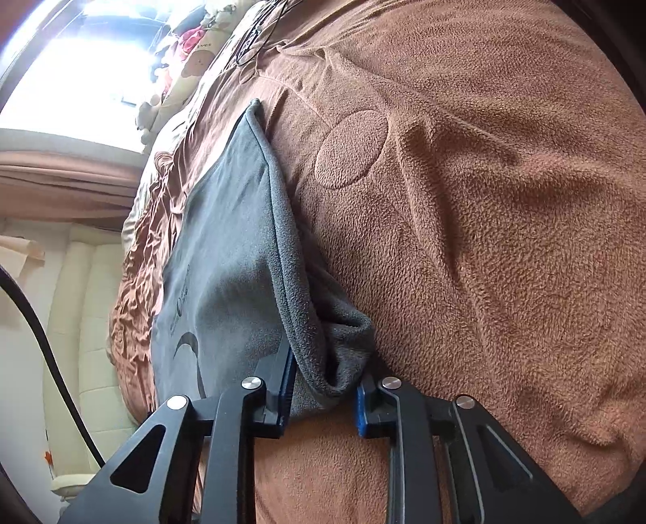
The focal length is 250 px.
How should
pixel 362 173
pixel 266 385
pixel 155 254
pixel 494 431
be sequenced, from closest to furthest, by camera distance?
pixel 494 431, pixel 266 385, pixel 362 173, pixel 155 254

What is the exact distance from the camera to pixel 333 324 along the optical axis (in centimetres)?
10.9

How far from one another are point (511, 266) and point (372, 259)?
6.5cm

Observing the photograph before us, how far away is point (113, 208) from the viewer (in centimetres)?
102.4

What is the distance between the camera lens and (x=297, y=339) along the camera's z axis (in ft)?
0.326

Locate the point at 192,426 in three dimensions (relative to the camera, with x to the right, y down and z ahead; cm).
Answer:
(-4.1, 4.9, 6.0)

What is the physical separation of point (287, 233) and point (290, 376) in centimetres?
6.8

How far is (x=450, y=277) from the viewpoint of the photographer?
9.5cm

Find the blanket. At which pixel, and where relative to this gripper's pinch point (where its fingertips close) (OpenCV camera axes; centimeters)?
(485, 226), offset (6.7, -5.4, -4.0)

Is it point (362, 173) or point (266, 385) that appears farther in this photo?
point (362, 173)

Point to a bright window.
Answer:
(81, 61)

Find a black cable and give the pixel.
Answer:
[45,343]

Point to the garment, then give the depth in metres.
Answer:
(242, 258), 0.155 metres

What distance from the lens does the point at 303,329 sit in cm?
10.0

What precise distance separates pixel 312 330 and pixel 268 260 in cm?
4.6

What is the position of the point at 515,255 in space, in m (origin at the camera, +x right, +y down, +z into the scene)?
(0.077, -0.005, 0.079)

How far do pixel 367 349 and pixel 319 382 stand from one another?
24 mm

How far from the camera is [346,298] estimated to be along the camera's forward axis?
121 mm

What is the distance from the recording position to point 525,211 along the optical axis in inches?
3.01

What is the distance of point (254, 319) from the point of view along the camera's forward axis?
14.6 cm

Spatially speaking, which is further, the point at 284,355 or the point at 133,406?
the point at 133,406

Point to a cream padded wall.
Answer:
(93,306)
